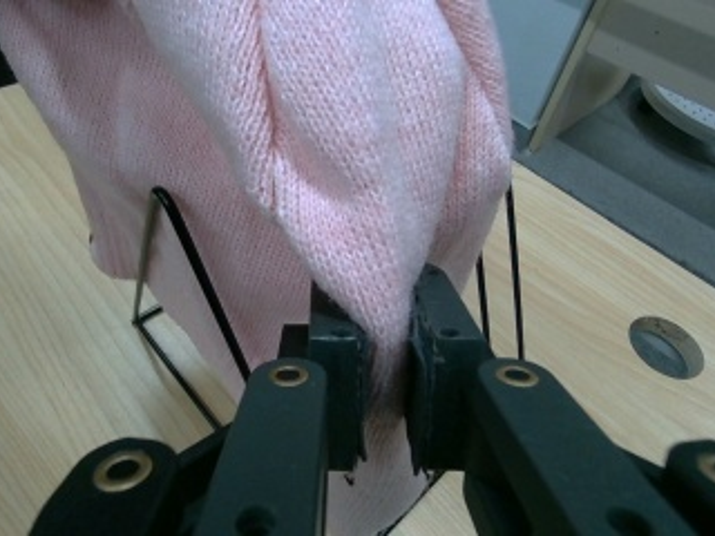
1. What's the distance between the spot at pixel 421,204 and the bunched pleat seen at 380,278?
Roughly 0.016 m in a straight line.
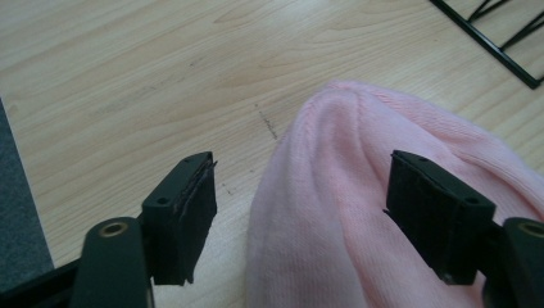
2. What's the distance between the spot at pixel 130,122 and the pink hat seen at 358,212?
Roughly 0.158 m in a straight line.
